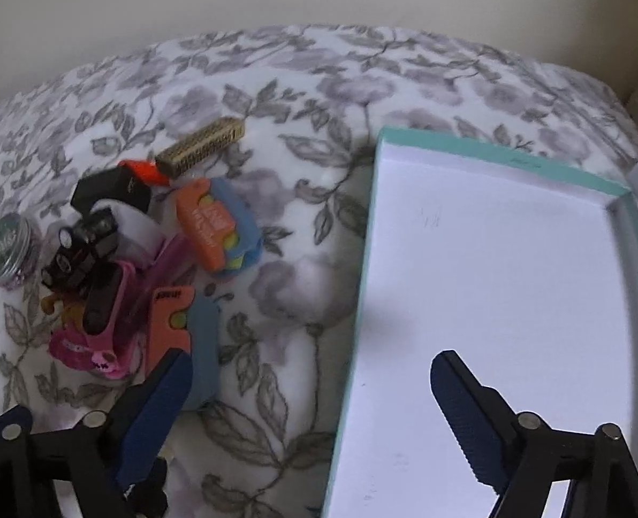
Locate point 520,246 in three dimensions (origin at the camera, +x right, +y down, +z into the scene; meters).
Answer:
(0.138, -0.009, 0.196)

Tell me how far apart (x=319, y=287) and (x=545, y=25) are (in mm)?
478

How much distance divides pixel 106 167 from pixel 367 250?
0.25 metres

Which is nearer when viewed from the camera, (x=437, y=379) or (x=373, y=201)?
(x=437, y=379)

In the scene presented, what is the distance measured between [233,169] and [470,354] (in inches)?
8.13

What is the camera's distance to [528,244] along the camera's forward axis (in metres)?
0.20

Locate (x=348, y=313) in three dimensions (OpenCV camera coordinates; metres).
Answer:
(0.017, 0.031, 0.186)

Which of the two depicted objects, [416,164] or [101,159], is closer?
[416,164]

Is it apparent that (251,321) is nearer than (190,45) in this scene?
Yes

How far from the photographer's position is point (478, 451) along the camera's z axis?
70 millimetres

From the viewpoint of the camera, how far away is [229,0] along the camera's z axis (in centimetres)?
33.1

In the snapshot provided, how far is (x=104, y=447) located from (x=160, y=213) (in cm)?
19.6

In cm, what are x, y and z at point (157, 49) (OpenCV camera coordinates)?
(-22.6, -29.7, 35.5)

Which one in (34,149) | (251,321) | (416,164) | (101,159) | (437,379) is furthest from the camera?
(34,149)

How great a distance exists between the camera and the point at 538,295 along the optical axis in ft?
0.59

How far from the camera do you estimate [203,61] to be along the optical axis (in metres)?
0.32

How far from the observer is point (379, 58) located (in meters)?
0.30

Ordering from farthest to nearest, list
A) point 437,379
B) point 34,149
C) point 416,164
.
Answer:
point 34,149
point 416,164
point 437,379

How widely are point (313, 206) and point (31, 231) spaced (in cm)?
25.0

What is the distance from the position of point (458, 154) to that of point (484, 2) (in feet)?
0.98

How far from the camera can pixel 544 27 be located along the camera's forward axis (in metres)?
0.29

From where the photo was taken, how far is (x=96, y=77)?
351mm

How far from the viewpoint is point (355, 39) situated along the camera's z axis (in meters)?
0.32
